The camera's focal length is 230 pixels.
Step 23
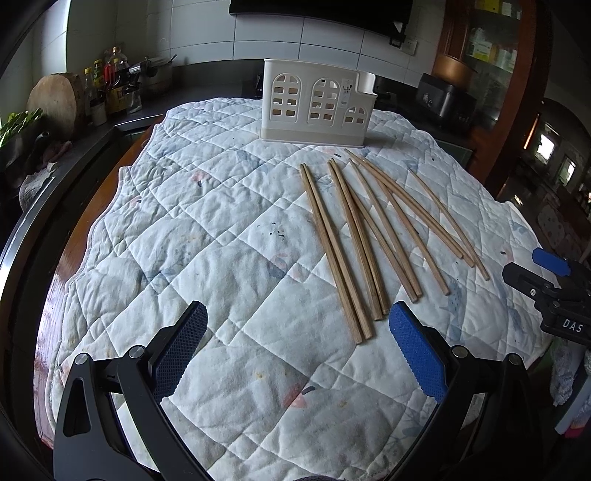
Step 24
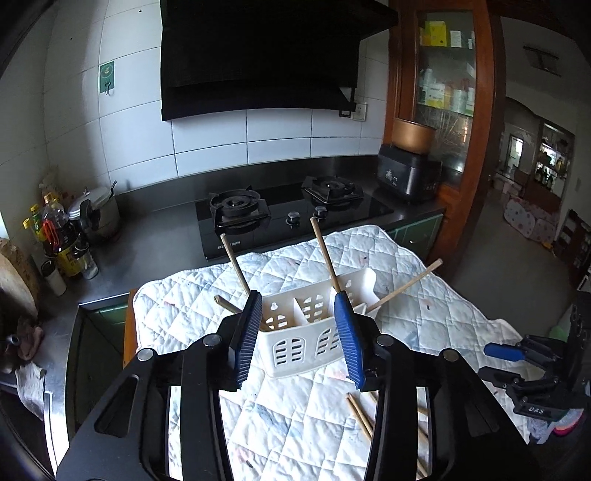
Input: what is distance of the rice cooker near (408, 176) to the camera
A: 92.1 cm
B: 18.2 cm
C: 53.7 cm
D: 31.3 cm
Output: A
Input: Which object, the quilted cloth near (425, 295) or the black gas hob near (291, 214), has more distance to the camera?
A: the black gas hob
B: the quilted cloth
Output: A
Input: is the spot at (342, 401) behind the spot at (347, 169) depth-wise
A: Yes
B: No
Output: B
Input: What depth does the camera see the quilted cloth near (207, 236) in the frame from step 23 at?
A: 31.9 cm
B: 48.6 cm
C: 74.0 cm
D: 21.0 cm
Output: D
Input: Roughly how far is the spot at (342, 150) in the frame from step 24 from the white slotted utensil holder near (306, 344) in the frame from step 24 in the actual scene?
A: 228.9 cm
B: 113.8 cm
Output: B
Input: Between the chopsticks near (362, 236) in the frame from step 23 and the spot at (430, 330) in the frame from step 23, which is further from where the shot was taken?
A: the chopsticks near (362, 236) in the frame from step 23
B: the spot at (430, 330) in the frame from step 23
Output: A
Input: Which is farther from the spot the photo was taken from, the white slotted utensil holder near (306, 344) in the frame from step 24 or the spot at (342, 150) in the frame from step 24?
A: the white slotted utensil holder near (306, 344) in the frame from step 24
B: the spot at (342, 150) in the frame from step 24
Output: B
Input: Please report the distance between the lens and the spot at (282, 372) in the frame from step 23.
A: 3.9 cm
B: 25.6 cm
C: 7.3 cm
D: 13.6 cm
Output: D
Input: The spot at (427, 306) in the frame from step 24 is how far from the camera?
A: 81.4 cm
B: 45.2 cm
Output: B
